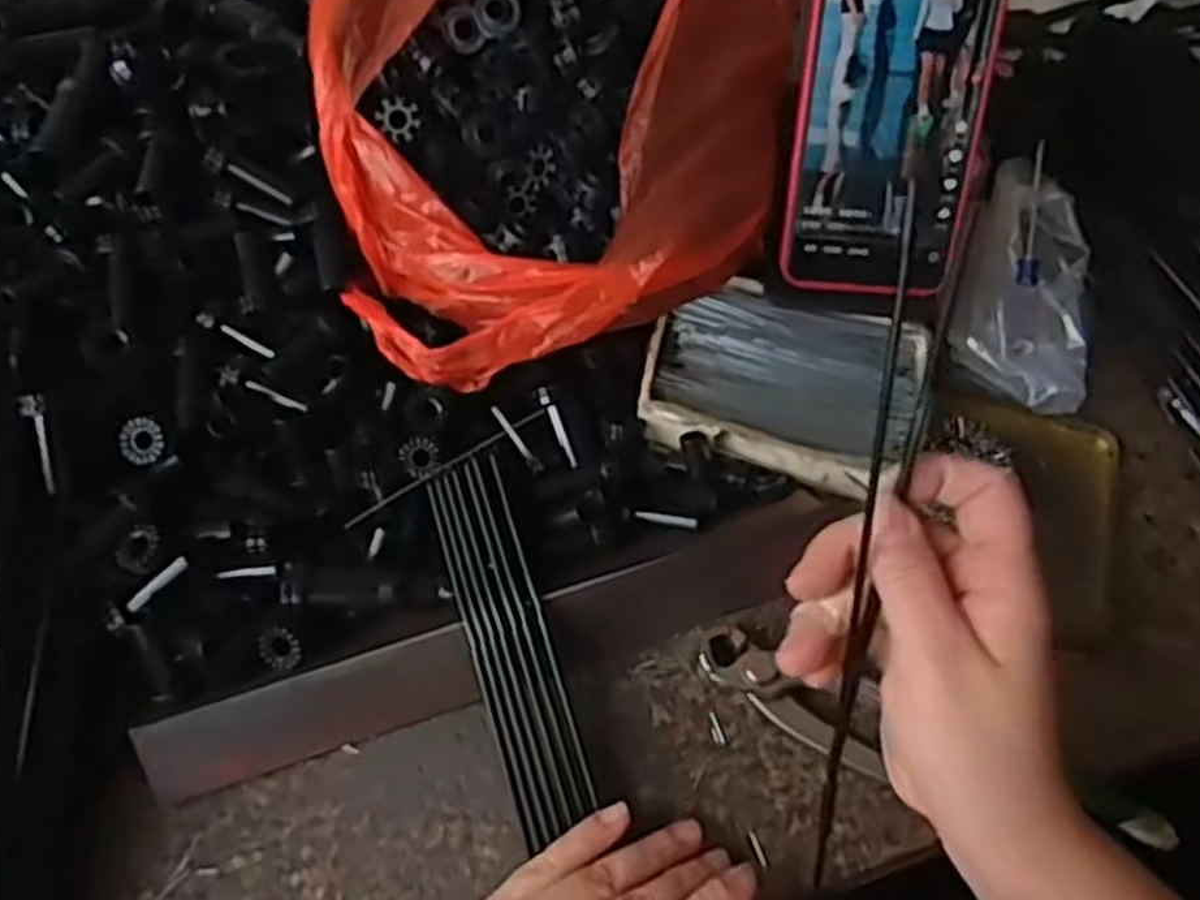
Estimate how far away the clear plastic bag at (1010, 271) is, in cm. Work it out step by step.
Endpoints: (1024, 159), (1021, 407)
Physical size ≈ 12.3 cm
Apparent size = √((1024 − 1021)² + (407 − 159)²) = 248 px
Focal length ≈ 1010 px
Depth = focal length × physical size / apparent size = 1010 × 12.3 / 248 = 50.1 cm
